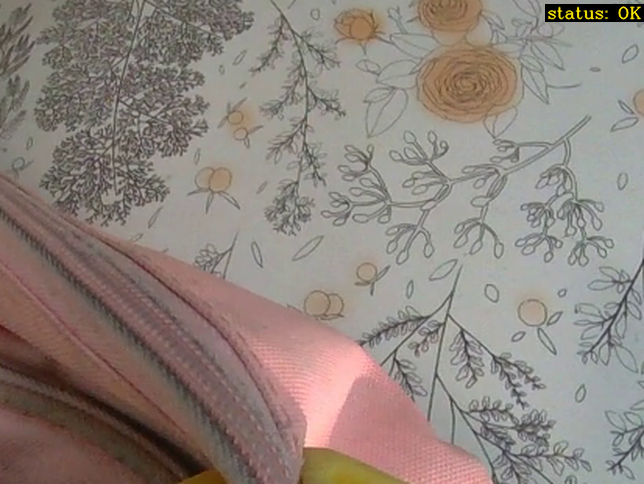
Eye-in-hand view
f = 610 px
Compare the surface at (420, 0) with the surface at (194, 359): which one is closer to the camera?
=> Closer: the surface at (194, 359)
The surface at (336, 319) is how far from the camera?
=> The depth is 0.206 m.
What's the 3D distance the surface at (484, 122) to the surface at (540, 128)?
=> Somewhere around 0.020 m.
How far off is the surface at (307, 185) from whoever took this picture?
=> Looks like 0.231 m.
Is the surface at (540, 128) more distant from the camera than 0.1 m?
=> Yes.
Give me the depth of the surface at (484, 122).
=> Roughly 0.234 m from the viewpoint.
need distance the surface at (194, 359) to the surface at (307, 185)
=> 0.156 m or so.
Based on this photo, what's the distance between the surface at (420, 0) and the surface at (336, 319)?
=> I get 0.149 m.
